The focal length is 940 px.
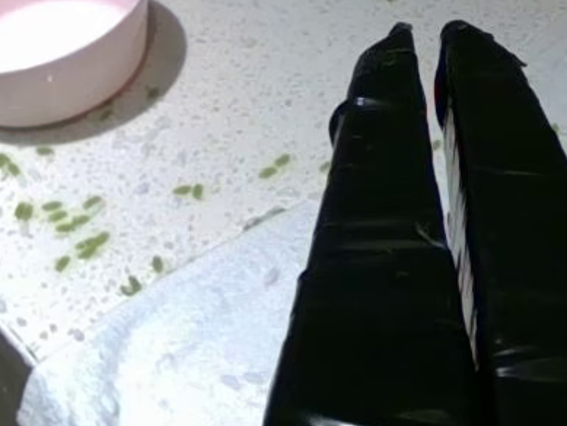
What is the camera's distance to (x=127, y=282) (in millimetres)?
399

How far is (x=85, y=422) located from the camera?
0.353m

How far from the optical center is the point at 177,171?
0.437m

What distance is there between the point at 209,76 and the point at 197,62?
15mm

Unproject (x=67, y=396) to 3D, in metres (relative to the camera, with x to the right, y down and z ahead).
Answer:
(-0.077, 0.065, 0.361)

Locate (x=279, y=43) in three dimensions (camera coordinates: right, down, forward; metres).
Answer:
(-0.002, -0.088, 0.489)

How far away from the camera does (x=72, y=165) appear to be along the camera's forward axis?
1.456ft

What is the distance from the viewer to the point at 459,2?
499 mm

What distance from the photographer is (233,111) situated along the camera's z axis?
458 mm

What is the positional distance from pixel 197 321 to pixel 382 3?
21.8 centimetres

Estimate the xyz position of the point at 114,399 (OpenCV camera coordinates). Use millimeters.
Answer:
(-60, 66, 358)

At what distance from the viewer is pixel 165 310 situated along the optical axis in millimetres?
382

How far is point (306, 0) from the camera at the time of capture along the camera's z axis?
20.07 inches

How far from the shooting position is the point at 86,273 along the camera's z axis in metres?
0.404
